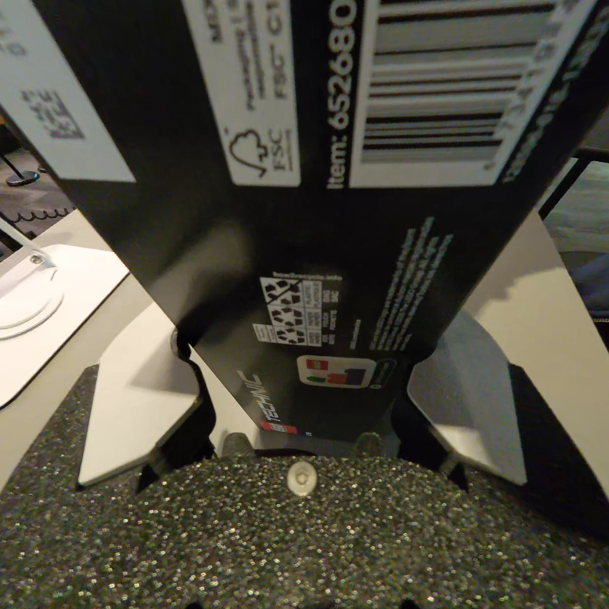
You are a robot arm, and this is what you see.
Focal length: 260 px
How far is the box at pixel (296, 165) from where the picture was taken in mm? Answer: 41 millimeters
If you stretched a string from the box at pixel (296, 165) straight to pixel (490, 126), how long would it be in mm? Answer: 28 millimeters
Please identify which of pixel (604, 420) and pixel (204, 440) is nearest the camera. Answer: Pixel (204, 440)
